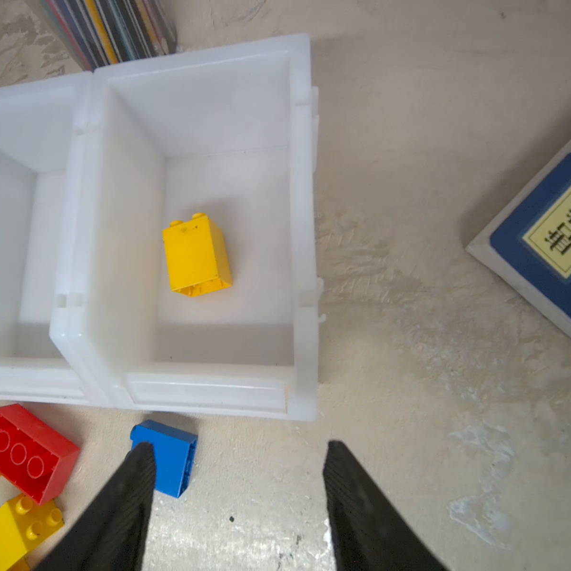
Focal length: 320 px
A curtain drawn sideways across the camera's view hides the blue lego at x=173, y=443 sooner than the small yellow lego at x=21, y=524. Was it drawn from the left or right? right
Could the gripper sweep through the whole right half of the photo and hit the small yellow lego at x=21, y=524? no
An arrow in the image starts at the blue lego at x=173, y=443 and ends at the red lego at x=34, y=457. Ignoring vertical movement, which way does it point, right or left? left
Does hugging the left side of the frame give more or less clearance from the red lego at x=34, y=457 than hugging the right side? less
